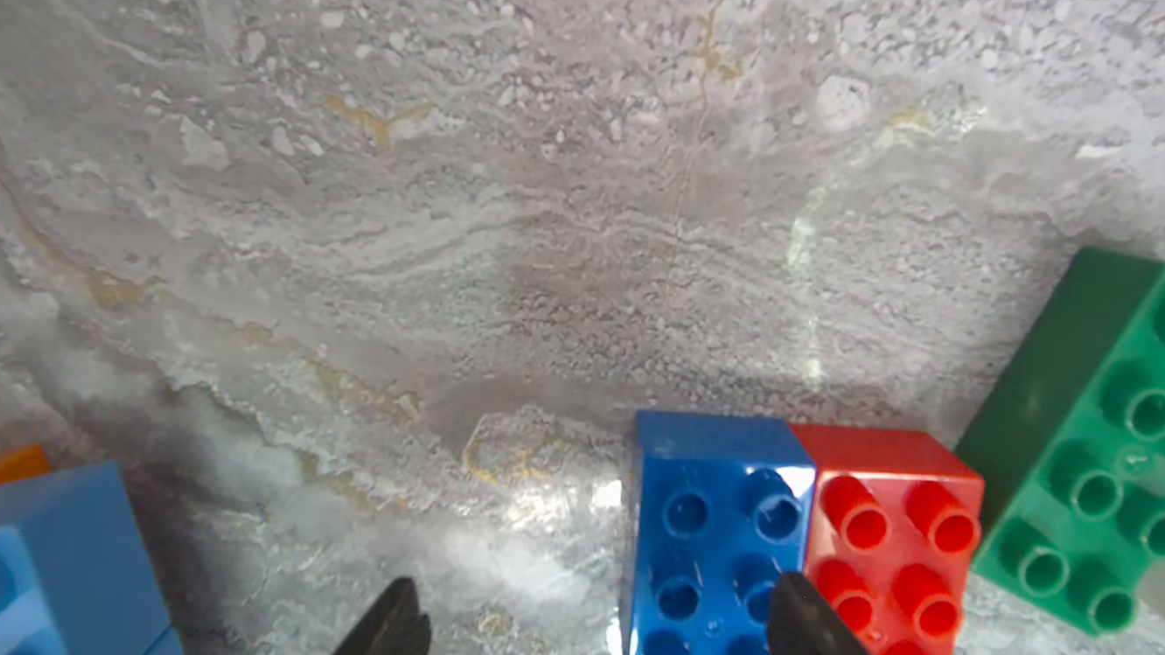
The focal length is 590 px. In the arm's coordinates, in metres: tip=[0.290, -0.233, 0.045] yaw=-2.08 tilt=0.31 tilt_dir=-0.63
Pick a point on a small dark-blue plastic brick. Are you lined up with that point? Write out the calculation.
Small dark-blue plastic brick: at (713, 563)
Going straight down, the gripper lands at: (594, 491)
Gap right in the picture ~ 0.022 m
Gap up in the picture ~ -0.003 m
Picture right, in the arm's axes = (cos(yaw), sin(yaw)) = (cos(-2.08), sin(-2.08)) = (-0.487, -0.873)
Picture up, in the arm's axes = (-sin(yaw), cos(yaw)) = (0.873, -0.487)
Move = gap right * picture right + gap up * picture up = 0.022 * (-0.487, -0.873) + (-0.003) * (0.873, -0.487) = (-0.013, -0.018) m
Target = tip + move = (0.290, -0.233) + (-0.013, -0.018) = (0.277, -0.251) m
Length of the move = sqrt((-0.013)**2 + (-0.018)**2) = 0.022 m
Lined up (within 0.02 m)? 0.022 >= 0.02, so no
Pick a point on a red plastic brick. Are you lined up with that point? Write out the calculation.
Red plastic brick: at (892, 541)
Going straight down, the gripper lands at: (594, 491)
Gap right in the picture ~ 0.055 m
Gap up in the picture ~ 0.001 m
Picture right, in the arm's axes = (cos(yaw), sin(yaw)) = (cos(-2.08), sin(-2.08)) = (-0.487, -0.873)
Picture up, in the arm's axes = (-sin(yaw), cos(yaw)) = (0.873, -0.487)
Move = gap right * picture right + gap up * picture up = 0.055 * (-0.487, -0.873) + 0.001 * (0.873, -0.487) = (-0.026, -0.049) m
Target = tip + move = (0.290, -0.233) + (-0.026, -0.049) = (0.264, -0.282) m
Length of the move = sqrt((-0.026)**2 + (-0.049)**2) = 0.055 m
Lined up (within 0.02 m)? 0.055 >= 0.02, so no
